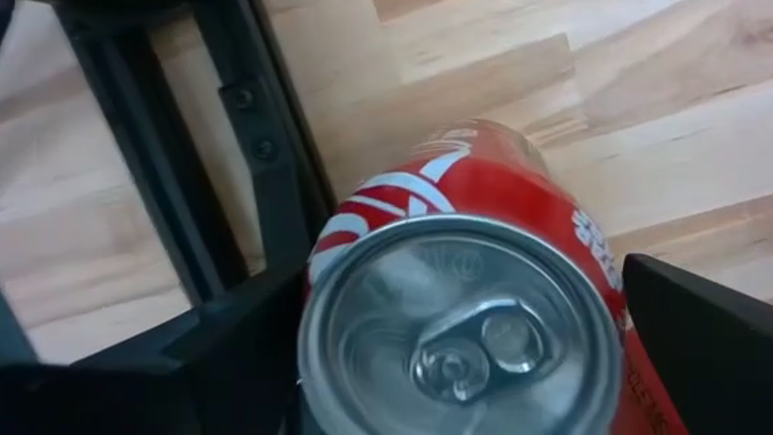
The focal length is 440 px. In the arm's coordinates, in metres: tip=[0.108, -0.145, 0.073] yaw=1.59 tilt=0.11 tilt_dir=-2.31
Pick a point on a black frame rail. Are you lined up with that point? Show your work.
Black frame rail: pixel (156, 149)
Going straight down, the gripper lands at: (474, 270)
Offset right in the image ~ -0.132 m
Offset up in the image ~ 0.018 m
Image right, in the arm's axes = (cos(yaw), sin(yaw)) = (cos(1.59), sin(1.59)) = (-0.019, 1.000)
Image up, in the arm's axes = (-sin(yaw), cos(yaw)) = (-1.000, -0.019)
Move = offset right * image right + offset up * image up = -0.132 * (-0.019, 1.000) + 0.018 * (-1.000, -0.019) = (-0.015, -0.132) m
Target = tip + move = (0.108, -0.145) + (-0.015, -0.132) = (0.093, -0.277) m
Length of the move = sqrt((-0.015)**2 + (-0.132)**2) = 0.133 m
Lined up (within 0.02 m)? 0.133 >= 0.02, so no
